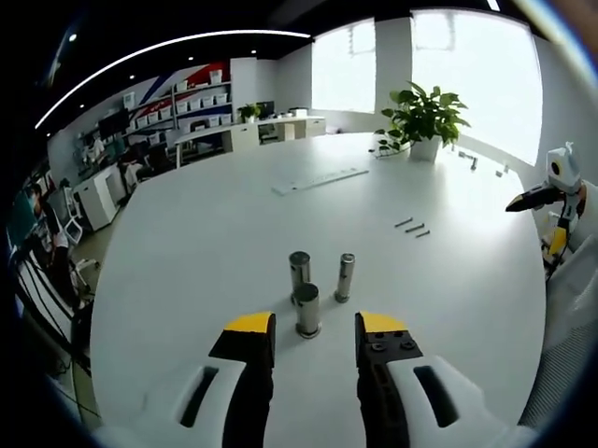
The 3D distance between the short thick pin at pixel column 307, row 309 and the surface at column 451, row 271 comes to 0.226 m.
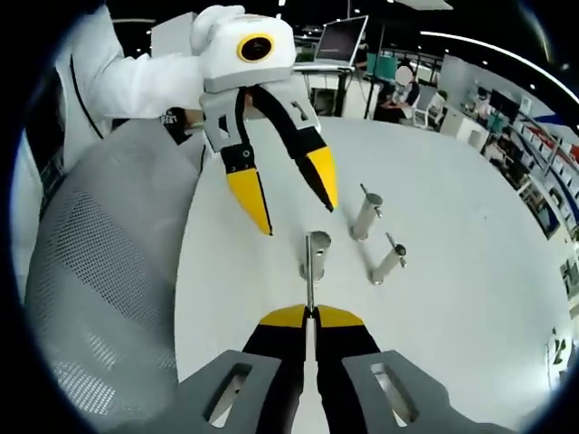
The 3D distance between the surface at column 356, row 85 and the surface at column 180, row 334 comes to 2.275 m.
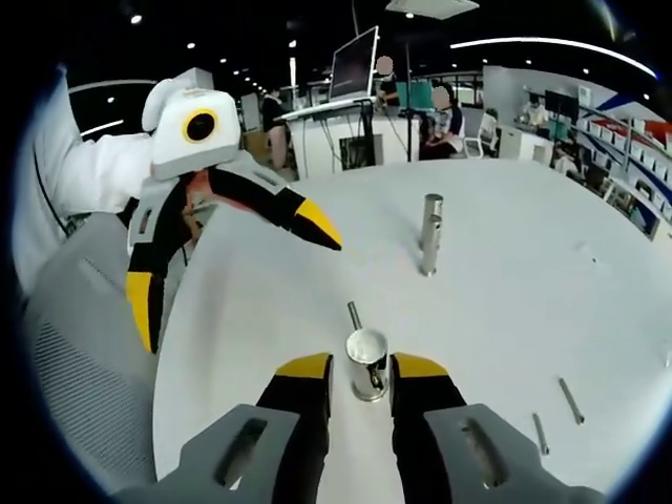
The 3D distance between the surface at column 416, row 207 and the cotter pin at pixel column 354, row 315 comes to 0.218 m.
